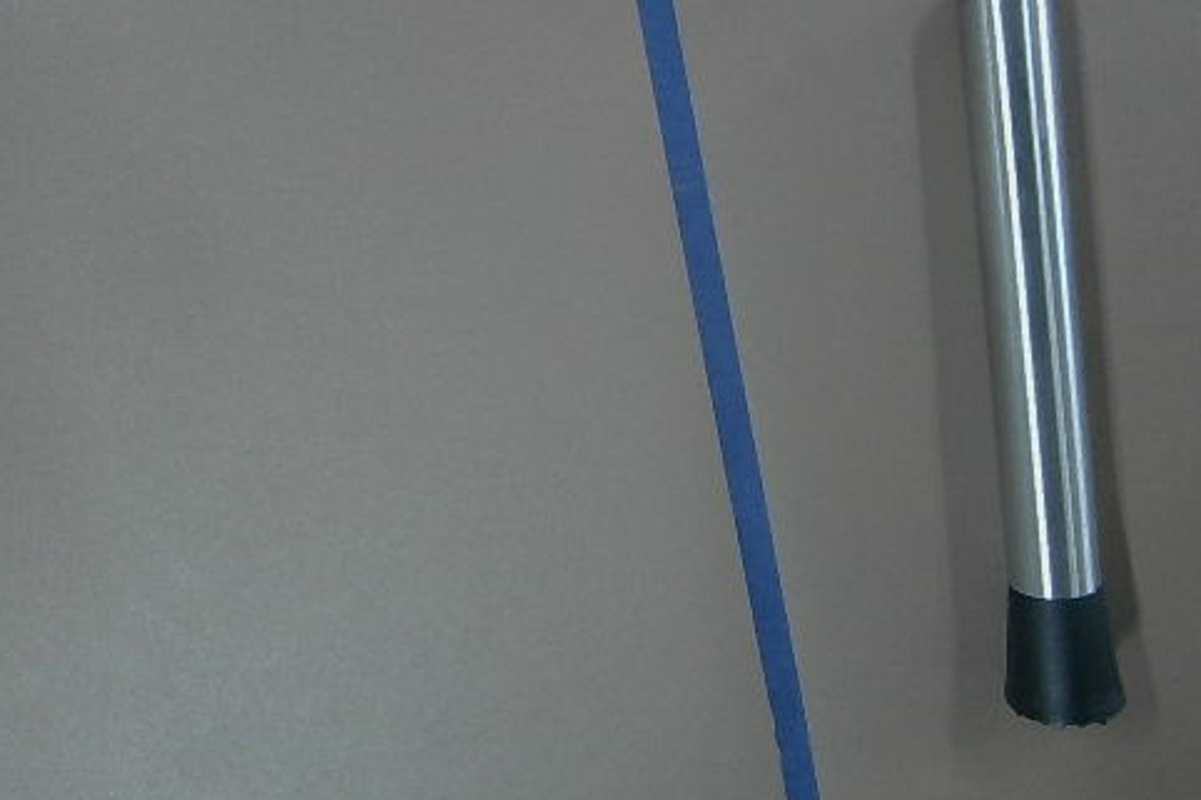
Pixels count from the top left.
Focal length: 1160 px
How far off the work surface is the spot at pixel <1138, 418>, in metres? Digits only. 0.000
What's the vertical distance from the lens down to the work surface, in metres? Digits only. 0.325
